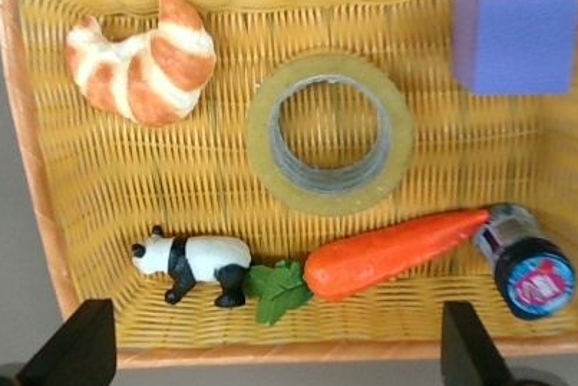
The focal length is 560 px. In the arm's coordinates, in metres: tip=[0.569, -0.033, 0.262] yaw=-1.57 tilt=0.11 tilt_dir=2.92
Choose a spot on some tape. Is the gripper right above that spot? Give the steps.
Tape: at (316, 190)
Spot straight below the gripper: (307, 141)
Offset right in the image ≈ 0.007 m
Offset up in the image ≈ -0.024 m
Image right, in the arm's axes = (cos(yaw), sin(yaw)) = (cos(-1.57), sin(-1.57)) = (0.001, -1.000)
Image up, in the arm's axes = (-sin(yaw), cos(yaw)) = (1.000, 0.001)
Move = offset right * image right + offset up * image up = 0.007 * (0.001, -1.000) + (-0.024) * (1.000, 0.001) = (-0.024, -0.007) m
Goal = tip + move = (0.569, -0.033) + (-0.024, -0.007) = (0.545, -0.040) m
Length of the move = sqrt((-0.024)^2 + (-0.007)^2) = 0.025 m
Lined up (within 0.02 m)? 0.025 >= 0.02, so no
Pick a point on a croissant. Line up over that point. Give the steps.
Croissant: at (147, 78)
Spot straight below the gripper: (307, 141)
Offset right in the image ≈ -0.101 m
Offset up in the image ≈ 0.055 m
Image right, in the arm's axes = (cos(yaw), sin(yaw)) = (cos(-1.57), sin(-1.57)) = (0.001, -1.000)
Image up, in the arm's axes = (-sin(yaw), cos(yaw)) = (1.000, 0.001)
Move = offset right * image right + offset up * image up = -0.101 * (0.001, -1.000) + 0.055 * (1.000, 0.001) = (0.055, 0.101) m
Goal = tip + move = (0.569, -0.033) + (0.055, 0.101) = (0.624, 0.068) m
Length of the move = sqrt(0.055^2 + 0.101^2) = 0.115 m
Lined up already (within 0.02 m)? 0.115 >= 0.02, so no
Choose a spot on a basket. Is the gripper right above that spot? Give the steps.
Basket: at (561, 154)
Spot straight below the gripper: (307, 141)
Offset right in the image ≈ 0.185 m
Offset up in the image ≈ -0.009 m
Image right, in the arm's axes = (cos(yaw), sin(yaw)) = (cos(-1.57), sin(-1.57)) = (0.001, -1.000)
Image up, in the arm's axes = (-sin(yaw), cos(yaw)) = (1.000, 0.001)
Move = offset right * image right + offset up * image up = 0.185 * (0.001, -1.000) + (-0.009) * (1.000, 0.001) = (-0.009, -0.185) m
Goal = tip + move = (0.569, -0.033) + (-0.009, -0.185) = (0.560, -0.218) m
Length of the move = sqrt((-0.009)^2 + (-0.185)^2) = 0.185 m
Lined up (within 0.02 m)? 0.185 >= 0.02, so no
